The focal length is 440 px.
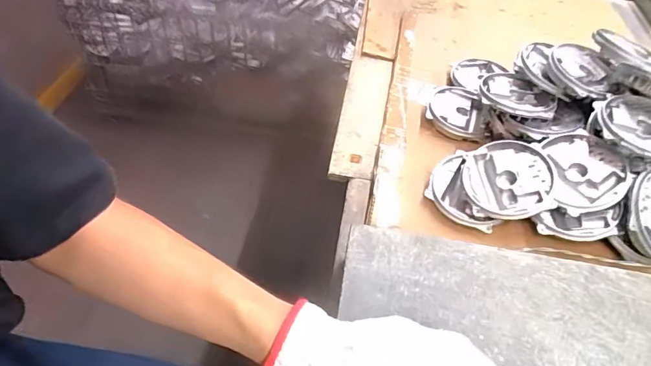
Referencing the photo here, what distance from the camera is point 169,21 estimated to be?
1.502 m

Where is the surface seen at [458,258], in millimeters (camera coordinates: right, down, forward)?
(136, 78, 449)

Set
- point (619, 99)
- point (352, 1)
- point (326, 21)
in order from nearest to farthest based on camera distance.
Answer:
point (619, 99), point (326, 21), point (352, 1)

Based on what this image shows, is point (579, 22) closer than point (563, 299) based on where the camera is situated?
No

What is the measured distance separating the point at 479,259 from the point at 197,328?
284mm

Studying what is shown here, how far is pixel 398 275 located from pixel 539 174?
0.244m

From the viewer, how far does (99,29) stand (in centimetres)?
142.1

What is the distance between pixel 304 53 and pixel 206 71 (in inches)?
13.78

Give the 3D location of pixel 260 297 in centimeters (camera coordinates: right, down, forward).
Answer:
(-4.8, 8.4, 32.4)

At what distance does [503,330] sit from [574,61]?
44.3 cm

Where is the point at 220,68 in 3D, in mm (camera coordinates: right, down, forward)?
(-363, -399, 1521)

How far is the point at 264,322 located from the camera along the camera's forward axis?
0.305m

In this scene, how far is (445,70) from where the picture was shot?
0.800m

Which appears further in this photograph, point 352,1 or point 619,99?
point 352,1

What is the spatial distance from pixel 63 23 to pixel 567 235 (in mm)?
1576

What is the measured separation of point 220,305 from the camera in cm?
30.6

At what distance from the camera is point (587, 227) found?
538 millimetres

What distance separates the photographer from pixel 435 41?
0.879 metres

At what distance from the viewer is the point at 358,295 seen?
41.4 cm

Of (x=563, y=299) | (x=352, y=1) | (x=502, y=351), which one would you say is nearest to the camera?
(x=502, y=351)

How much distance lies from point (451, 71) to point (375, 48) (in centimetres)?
15.2

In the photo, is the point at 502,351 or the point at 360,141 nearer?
the point at 502,351

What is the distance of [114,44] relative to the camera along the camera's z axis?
4.758ft
